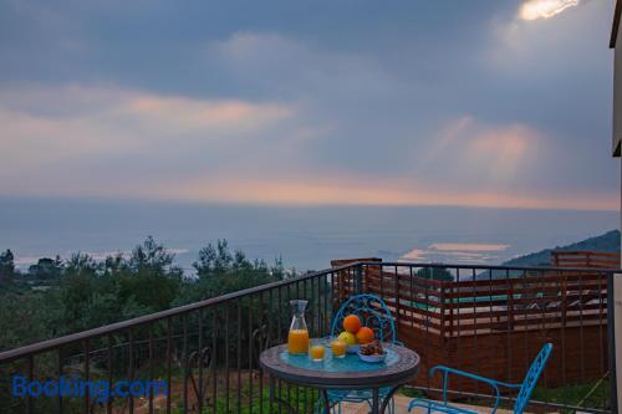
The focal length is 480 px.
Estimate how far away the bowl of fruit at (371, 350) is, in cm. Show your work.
Endpoints: (357, 353), (385, 353)
Physical span ≈ 13.1 cm
Apparent span = 385 - 357 = 28 px
Distance = focal length · physical span / apparent span = 480 · 13.1 / 28 = 224.6 cm
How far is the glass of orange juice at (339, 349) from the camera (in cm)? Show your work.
Endpoints: (338, 338), (338, 357)
Physical span ≈ 9.7 cm
Apparent span = 357 - 338 = 19 px
Distance = focal length · physical span / apparent span = 480 · 9.7 / 19 = 245.1 cm
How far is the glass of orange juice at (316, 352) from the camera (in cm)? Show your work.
Endpoints: (317, 339), (317, 362)
Physical span ≈ 10.7 cm
Apparent span = 362 - 339 = 23 px
Distance = focal length · physical span / apparent span = 480 · 10.7 / 23 = 223.3 cm
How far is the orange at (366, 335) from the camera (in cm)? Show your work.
Endpoints: (355, 335), (375, 335)
Physical span ≈ 10.1 cm
Apparent span = 375 - 355 = 20 px
Distance = focal length · physical span / apparent span = 480 · 10.1 / 20 = 242.4 cm
